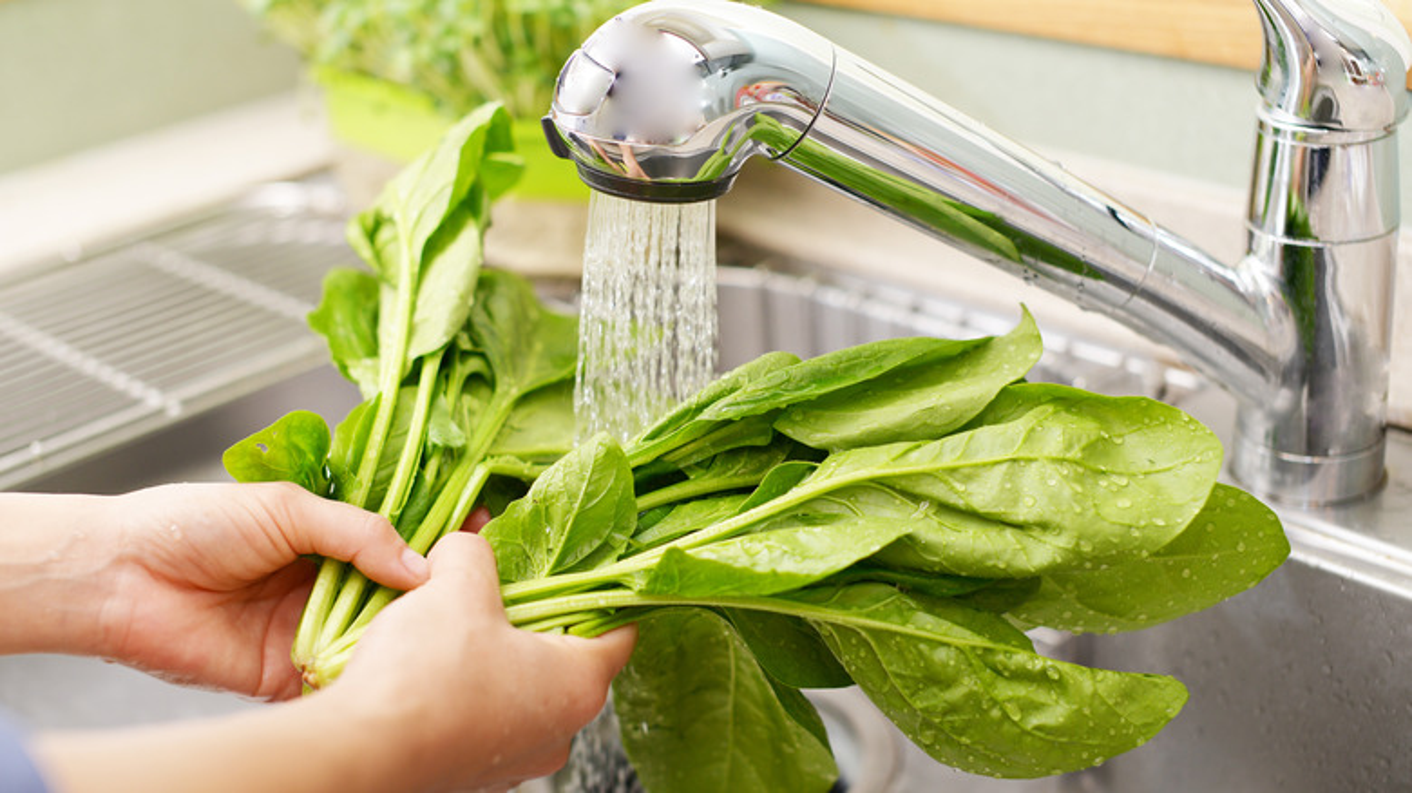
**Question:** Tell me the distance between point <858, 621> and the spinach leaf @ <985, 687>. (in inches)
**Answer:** 1.5 inches

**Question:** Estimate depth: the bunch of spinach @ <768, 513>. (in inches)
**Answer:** 22.8 inches

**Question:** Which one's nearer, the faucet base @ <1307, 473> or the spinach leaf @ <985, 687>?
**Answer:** the spinach leaf

